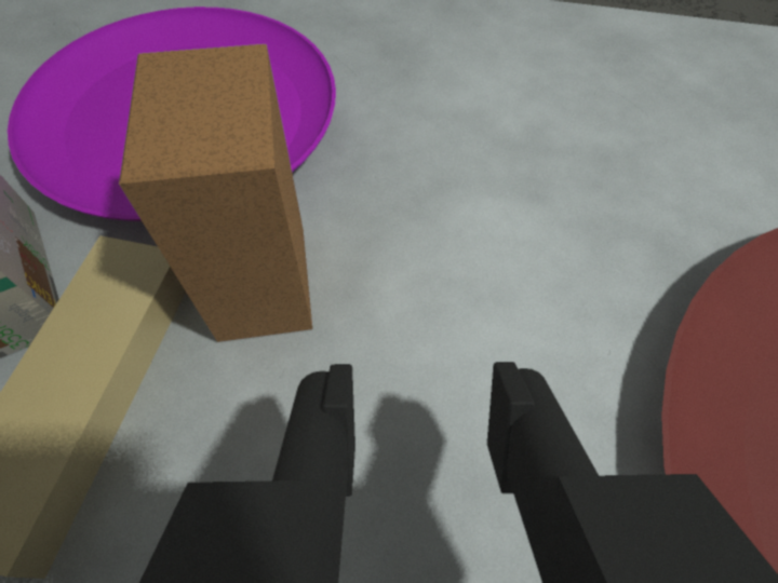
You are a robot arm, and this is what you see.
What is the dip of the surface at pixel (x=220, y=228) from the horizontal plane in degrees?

90°

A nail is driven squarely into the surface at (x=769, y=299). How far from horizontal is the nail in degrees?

69°

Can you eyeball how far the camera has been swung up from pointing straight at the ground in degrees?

31°

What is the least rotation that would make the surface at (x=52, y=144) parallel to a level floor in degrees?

23°

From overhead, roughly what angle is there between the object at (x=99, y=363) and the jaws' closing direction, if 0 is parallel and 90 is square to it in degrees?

77°

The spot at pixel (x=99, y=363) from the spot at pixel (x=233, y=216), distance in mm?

81mm

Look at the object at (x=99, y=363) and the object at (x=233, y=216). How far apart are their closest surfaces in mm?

11mm

